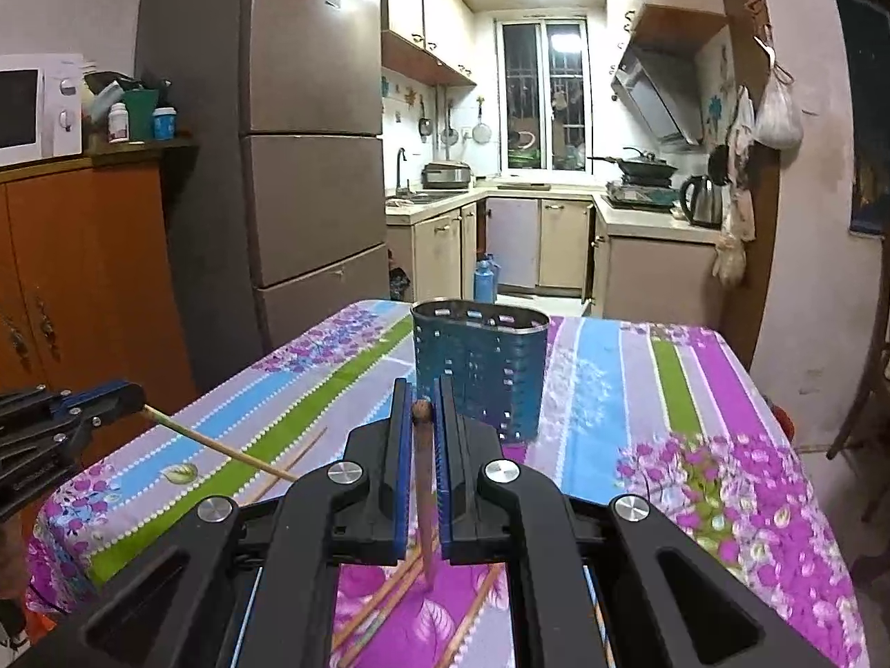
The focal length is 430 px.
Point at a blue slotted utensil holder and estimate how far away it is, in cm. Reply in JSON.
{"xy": [491, 349], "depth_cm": 41.7}
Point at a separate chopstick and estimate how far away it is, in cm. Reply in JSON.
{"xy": [154, 415], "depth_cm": 20.9}
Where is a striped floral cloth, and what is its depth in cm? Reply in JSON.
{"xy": [656, 412], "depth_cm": 46.0}
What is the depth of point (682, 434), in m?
0.406
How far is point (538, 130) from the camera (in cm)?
337.7
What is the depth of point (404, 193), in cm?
269.0
